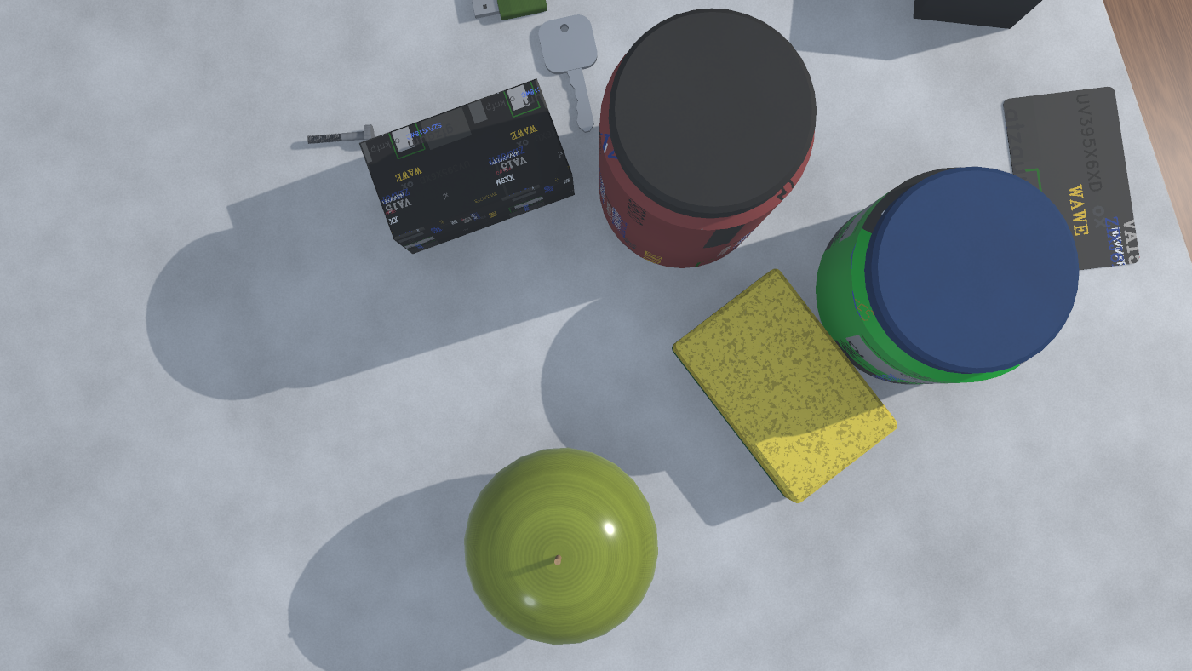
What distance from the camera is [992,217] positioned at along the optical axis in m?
0.424

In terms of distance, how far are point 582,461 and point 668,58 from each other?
0.173 m

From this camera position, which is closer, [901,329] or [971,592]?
[901,329]

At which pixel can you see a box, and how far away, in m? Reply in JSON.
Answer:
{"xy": [468, 168], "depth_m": 0.474}

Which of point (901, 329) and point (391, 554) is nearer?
point (901, 329)

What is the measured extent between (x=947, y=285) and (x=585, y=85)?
7.88 inches

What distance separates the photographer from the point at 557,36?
524 mm

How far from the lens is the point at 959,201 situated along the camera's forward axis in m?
0.424

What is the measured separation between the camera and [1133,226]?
1.713ft

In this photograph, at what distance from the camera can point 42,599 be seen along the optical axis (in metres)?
0.514

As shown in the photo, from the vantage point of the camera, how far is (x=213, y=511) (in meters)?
0.516

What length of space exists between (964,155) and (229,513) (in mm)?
388

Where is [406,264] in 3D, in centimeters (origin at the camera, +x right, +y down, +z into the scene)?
(-9.0, -3.4, 52.2)

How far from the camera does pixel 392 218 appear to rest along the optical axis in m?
0.472

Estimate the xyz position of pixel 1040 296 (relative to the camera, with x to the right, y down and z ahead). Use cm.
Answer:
(17.2, -1.5, 42.2)

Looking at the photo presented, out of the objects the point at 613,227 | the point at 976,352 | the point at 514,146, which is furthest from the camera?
the point at 613,227

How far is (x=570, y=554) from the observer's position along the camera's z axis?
438 mm

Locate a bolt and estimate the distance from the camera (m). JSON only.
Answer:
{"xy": [343, 136], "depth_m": 0.518}

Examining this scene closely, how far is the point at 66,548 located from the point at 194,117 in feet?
0.698
